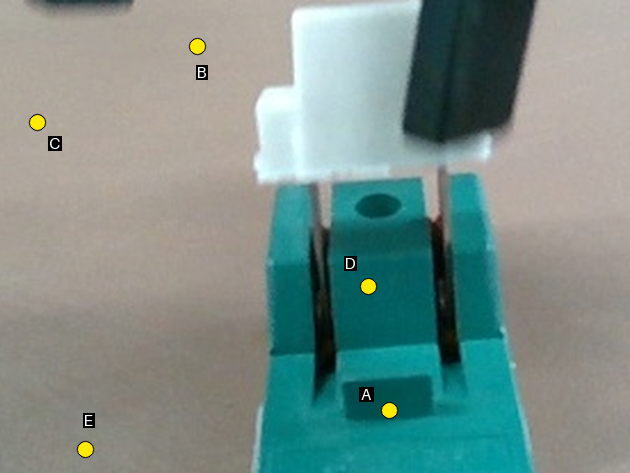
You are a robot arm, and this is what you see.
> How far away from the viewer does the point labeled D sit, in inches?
6.1
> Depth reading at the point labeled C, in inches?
12.9
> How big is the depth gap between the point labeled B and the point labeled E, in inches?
7.2
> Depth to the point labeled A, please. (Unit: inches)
5.7
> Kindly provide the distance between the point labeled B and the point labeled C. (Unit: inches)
3.0
